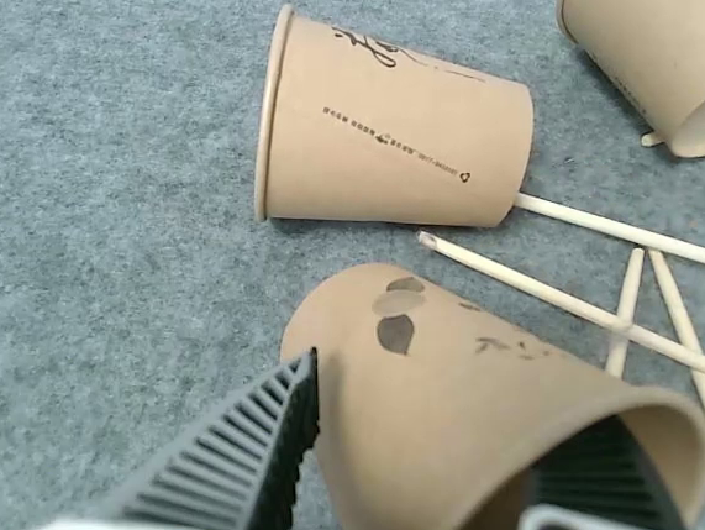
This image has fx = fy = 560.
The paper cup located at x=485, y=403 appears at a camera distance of 99 millimeters.
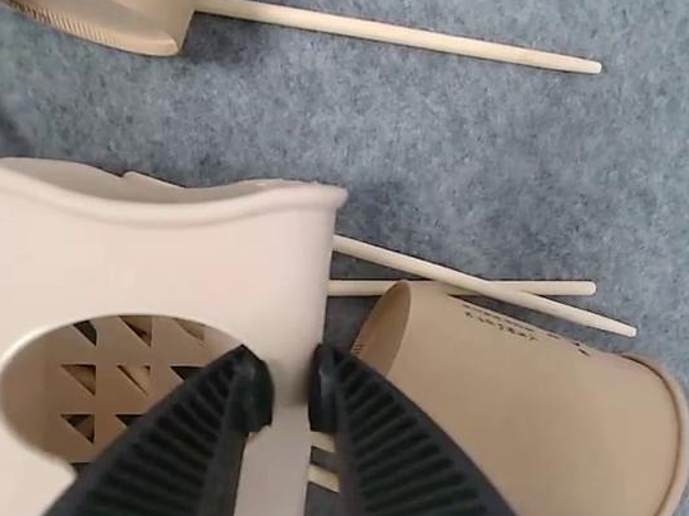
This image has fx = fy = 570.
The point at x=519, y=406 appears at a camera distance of 164 millimeters.
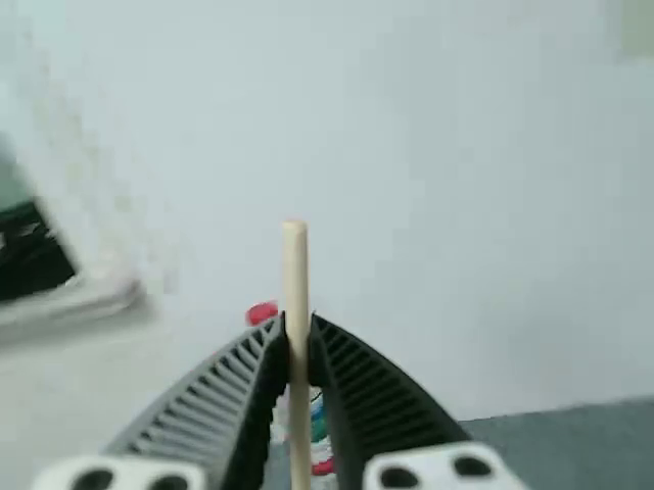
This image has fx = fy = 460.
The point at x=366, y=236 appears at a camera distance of 478 millimeters.
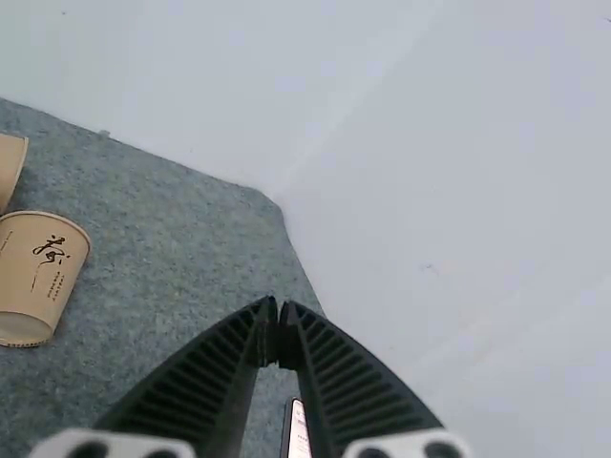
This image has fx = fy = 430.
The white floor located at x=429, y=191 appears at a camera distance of 623 millimeters.
